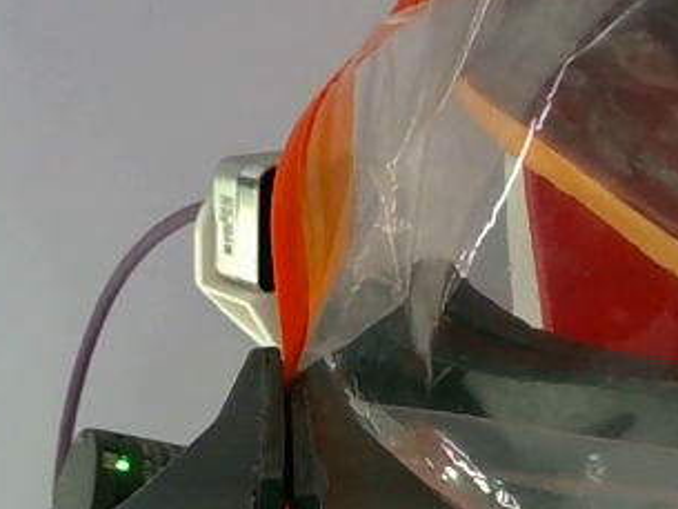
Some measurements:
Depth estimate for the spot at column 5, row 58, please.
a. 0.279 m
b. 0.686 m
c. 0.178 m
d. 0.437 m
b
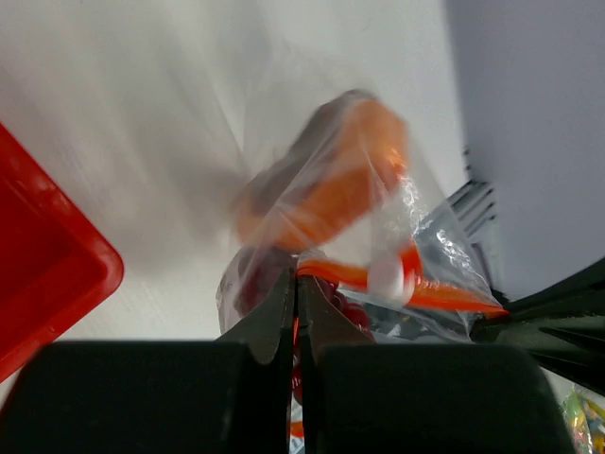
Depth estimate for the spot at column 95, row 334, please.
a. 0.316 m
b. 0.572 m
a
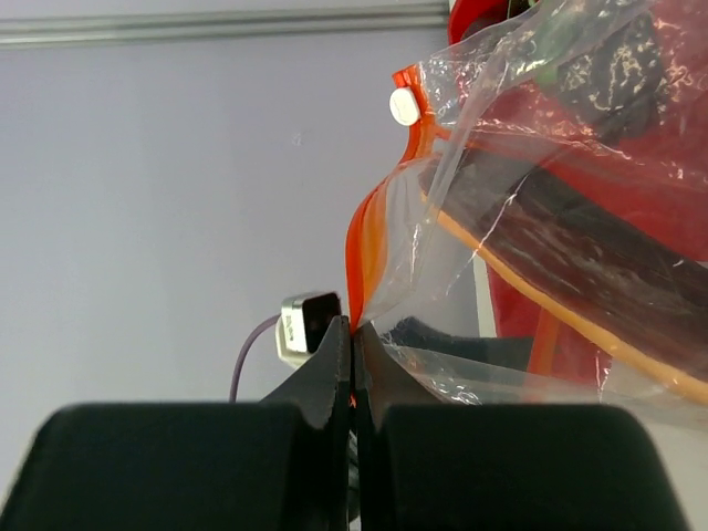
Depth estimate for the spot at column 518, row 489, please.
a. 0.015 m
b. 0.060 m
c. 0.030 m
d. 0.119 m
c
